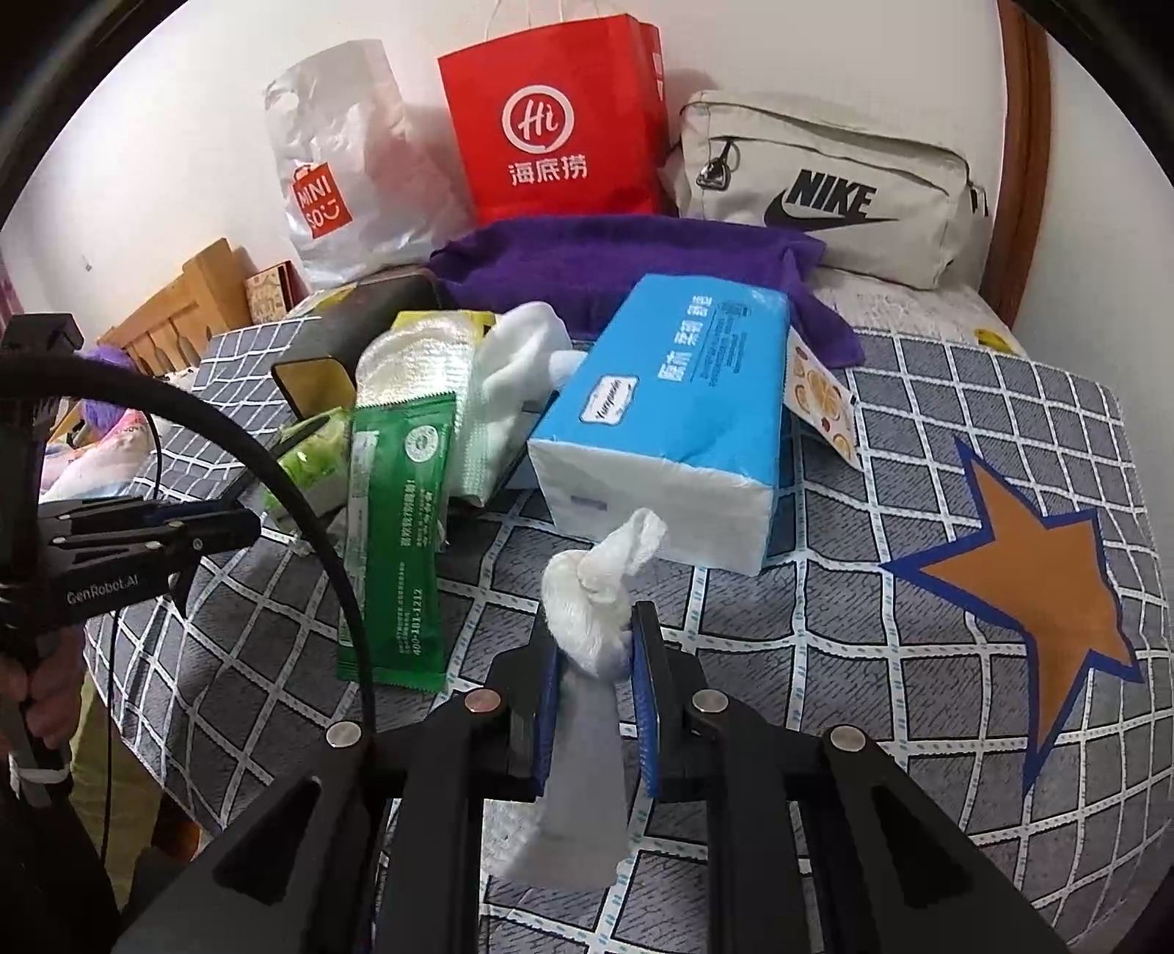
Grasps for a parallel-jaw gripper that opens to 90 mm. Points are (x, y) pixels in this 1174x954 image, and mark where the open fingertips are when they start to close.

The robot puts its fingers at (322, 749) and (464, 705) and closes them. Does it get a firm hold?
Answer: No

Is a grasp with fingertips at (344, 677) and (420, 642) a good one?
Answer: Yes

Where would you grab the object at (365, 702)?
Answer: [[362, 714], [368, 614]]

